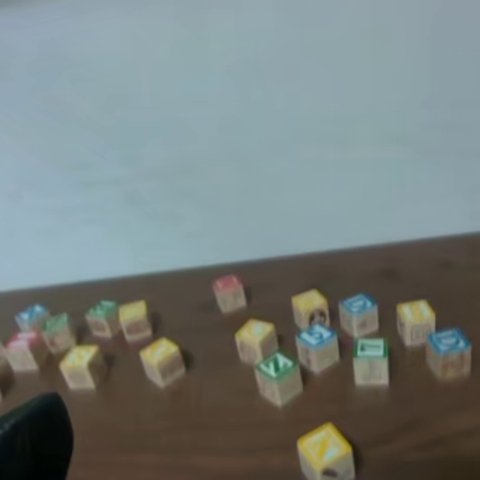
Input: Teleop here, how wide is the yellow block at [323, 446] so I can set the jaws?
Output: around 30 millimetres
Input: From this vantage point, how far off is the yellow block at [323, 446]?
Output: around 338 millimetres
